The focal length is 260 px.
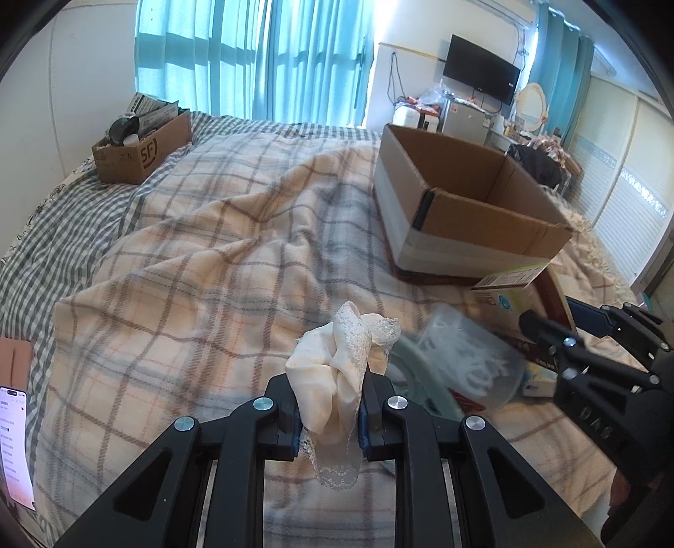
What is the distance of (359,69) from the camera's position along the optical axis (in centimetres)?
160.8

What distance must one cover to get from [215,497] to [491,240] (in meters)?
0.261

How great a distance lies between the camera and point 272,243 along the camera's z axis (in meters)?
0.266

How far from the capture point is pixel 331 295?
233 millimetres

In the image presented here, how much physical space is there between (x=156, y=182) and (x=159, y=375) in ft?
0.999

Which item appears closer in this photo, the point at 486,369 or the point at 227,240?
the point at 486,369

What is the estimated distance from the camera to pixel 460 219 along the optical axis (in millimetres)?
192

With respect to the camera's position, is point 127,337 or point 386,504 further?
point 127,337

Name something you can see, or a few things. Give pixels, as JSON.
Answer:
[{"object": "crumpled cream lace cloth", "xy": [337, 370]}]

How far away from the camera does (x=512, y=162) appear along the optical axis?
293 mm

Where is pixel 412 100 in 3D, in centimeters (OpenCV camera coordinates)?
(66.2, -146.0, 155.0)

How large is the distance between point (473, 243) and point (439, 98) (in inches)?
79.70

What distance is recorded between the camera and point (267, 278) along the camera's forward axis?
0.770 ft

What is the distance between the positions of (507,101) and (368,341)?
2708 millimetres

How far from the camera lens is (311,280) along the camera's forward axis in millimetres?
230

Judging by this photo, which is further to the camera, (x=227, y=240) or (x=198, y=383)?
(x=227, y=240)

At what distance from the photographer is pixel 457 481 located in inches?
2.07

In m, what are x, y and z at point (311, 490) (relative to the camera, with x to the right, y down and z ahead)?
(-0.010, 0.128, 0.128)
